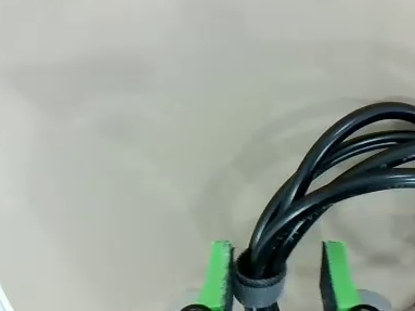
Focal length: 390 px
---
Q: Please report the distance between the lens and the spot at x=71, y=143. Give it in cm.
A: 20.3 cm
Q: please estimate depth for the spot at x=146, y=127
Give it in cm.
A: 18.6 cm
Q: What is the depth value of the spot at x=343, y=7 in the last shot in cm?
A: 14.0 cm
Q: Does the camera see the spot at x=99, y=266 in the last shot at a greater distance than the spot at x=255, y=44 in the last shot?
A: yes
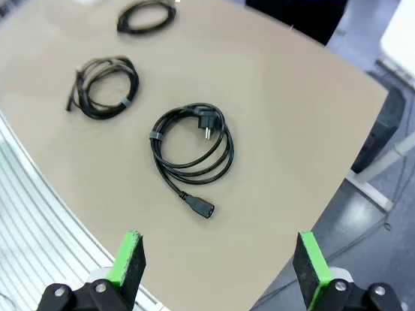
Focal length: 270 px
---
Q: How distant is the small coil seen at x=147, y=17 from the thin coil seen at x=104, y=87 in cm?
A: 23.2 cm
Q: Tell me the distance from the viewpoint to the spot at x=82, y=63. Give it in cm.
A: 57.5 cm
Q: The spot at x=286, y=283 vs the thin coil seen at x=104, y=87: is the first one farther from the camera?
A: yes
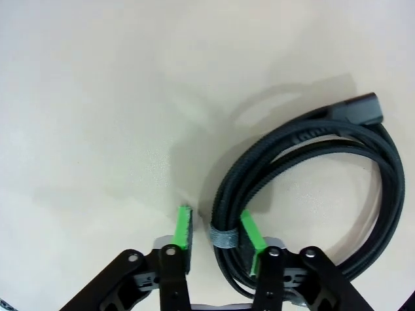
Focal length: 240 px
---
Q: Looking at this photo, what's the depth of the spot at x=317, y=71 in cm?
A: 11.6 cm
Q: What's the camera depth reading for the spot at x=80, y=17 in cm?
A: 11.5 cm
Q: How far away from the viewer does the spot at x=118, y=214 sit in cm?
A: 16.0 cm
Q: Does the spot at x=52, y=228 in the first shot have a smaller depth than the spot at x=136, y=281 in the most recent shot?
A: no
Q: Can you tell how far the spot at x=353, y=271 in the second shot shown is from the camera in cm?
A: 114.1 cm
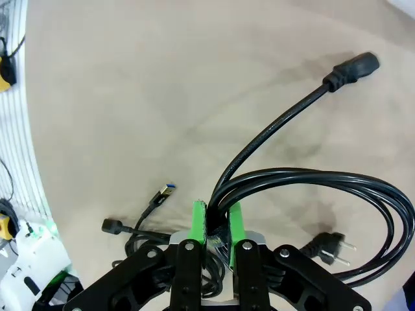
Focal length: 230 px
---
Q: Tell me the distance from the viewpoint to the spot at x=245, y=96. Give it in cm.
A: 19.2 cm
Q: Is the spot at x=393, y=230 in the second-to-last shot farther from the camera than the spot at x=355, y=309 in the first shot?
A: yes
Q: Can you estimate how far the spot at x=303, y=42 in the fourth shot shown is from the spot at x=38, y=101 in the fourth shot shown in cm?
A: 29.6 cm
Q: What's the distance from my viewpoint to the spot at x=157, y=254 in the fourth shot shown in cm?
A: 10.3 cm
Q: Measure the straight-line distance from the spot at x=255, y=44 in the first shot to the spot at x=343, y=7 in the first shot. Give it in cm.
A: 3.9 cm
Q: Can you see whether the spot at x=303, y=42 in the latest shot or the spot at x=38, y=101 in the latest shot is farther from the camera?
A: the spot at x=38, y=101 in the latest shot
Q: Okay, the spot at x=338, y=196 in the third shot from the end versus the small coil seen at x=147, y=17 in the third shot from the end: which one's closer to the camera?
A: the small coil seen at x=147, y=17 in the third shot from the end
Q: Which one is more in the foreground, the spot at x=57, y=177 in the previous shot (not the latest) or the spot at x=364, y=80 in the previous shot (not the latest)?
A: the spot at x=364, y=80 in the previous shot (not the latest)
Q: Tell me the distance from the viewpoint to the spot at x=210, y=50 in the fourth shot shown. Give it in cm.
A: 18.1 cm
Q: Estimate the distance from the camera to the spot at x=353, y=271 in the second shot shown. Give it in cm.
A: 114.2 cm
